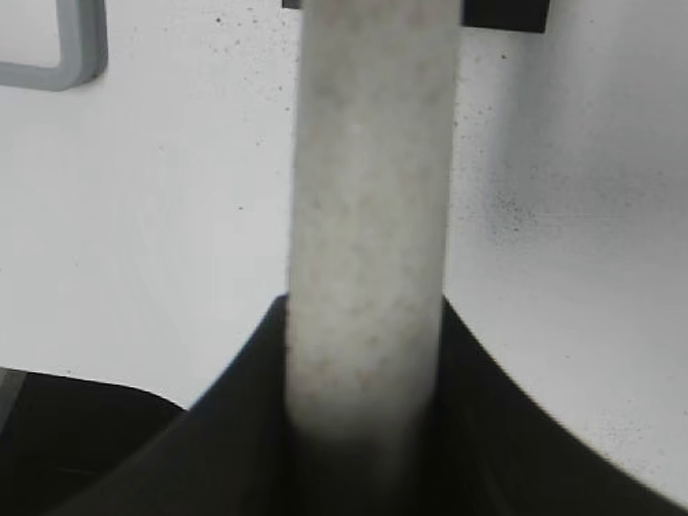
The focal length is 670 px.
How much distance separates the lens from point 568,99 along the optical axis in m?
0.199

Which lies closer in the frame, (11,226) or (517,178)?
(517,178)

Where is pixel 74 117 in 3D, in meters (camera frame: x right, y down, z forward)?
(-0.089, -0.047, 0.224)

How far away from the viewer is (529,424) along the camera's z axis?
79mm

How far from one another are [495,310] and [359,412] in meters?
0.161

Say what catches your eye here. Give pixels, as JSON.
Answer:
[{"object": "white knife handle", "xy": [372, 179]}]

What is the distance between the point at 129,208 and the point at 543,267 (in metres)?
0.145

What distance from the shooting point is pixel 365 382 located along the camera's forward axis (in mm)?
86

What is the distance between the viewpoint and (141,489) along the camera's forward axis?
69 millimetres

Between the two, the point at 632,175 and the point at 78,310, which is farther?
the point at 78,310

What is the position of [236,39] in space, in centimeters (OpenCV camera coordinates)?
(-3.3, -6.7, 20.4)

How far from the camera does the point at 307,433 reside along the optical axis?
0.297ft

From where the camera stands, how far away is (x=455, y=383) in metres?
0.088

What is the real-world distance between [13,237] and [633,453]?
0.247 metres

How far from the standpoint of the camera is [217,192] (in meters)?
0.231

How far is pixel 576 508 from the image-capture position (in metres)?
0.063

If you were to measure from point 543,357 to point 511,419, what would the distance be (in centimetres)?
17.7

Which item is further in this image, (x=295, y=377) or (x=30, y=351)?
(x=30, y=351)
